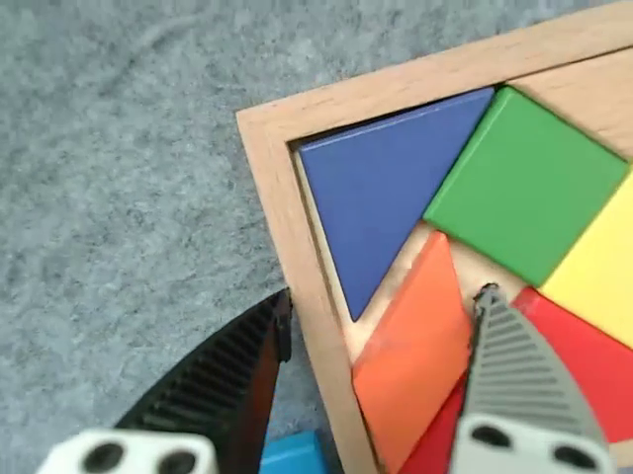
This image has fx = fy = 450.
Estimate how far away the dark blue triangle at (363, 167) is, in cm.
11.2
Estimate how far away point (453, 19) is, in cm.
10.5
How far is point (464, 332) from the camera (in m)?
0.118
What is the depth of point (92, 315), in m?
0.132
